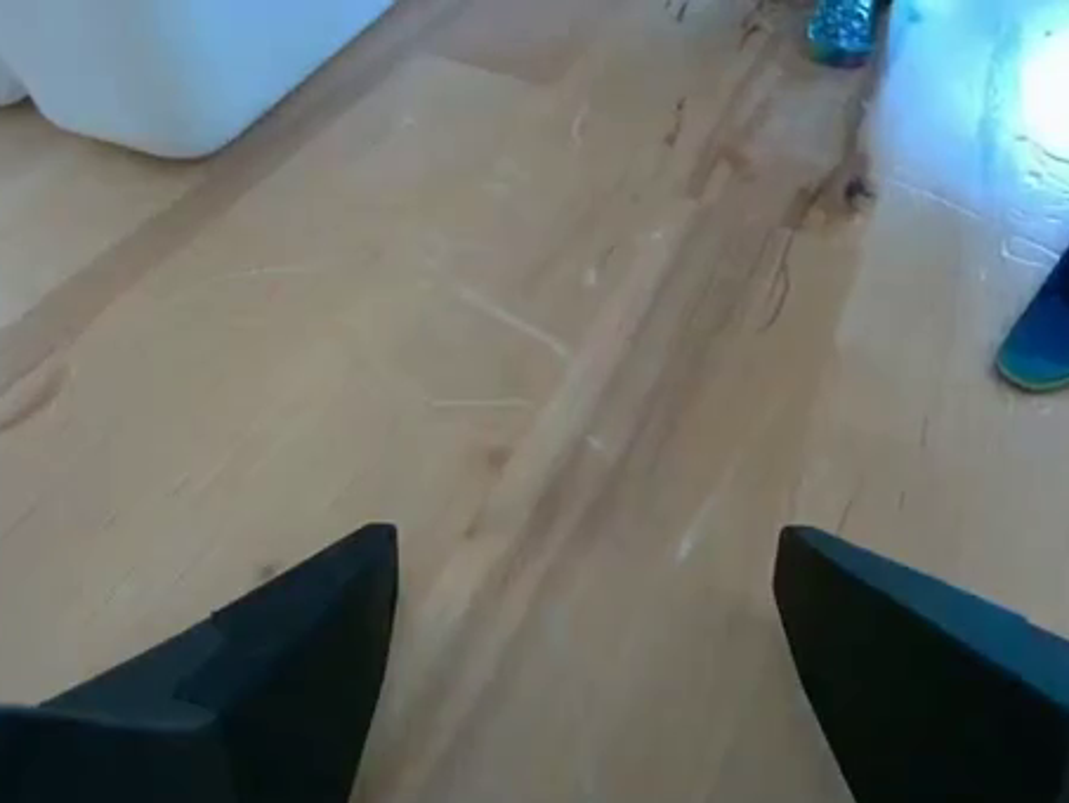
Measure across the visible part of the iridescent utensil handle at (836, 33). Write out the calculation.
Real size ≈ 1.9 cm
Edge pixels: (808, 33), (874, 33)
Size in the image = 874 − 808 = 66 px
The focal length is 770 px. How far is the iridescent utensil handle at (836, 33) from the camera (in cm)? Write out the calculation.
Distance from the camera = focal length × real size / size in the image = 770 × 1.9 / 66 = 22.2 cm
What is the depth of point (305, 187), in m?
0.177
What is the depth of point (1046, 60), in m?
0.223
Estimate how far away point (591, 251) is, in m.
0.165
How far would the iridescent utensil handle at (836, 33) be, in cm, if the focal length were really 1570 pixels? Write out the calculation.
Distance from the camera = focal length × real size / size in the image = 1570 × 1.9 / 66 = 45.2 cm
